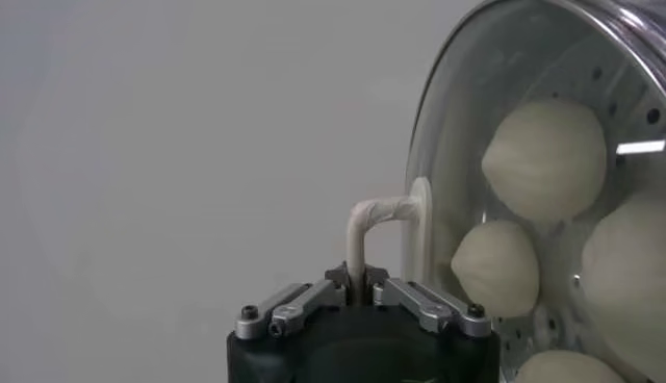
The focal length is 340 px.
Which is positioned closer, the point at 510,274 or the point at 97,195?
the point at 510,274

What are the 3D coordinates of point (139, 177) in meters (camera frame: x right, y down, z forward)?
(-0.284, -0.029, 0.502)

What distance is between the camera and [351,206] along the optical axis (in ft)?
1.69

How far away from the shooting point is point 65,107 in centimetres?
50.1

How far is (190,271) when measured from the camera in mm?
502

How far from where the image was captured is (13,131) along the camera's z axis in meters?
0.50

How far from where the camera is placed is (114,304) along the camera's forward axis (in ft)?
1.62

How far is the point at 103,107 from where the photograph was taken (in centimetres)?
50.3

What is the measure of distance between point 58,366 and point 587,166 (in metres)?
0.67

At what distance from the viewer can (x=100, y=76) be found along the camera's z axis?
1.654 ft

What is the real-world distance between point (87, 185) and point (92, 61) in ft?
0.60

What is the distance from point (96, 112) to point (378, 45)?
1.420 ft

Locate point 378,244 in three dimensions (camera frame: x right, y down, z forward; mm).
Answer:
(68, 70, 518)

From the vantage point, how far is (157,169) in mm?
504

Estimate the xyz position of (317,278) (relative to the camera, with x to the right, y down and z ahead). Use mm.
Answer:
(-23, 121, 511)

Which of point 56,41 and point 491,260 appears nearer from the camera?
point 491,260

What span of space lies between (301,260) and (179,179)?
0.22 meters

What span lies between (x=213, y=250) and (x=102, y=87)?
11.47 inches

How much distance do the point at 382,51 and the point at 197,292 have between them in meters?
0.46

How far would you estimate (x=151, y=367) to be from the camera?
494 mm
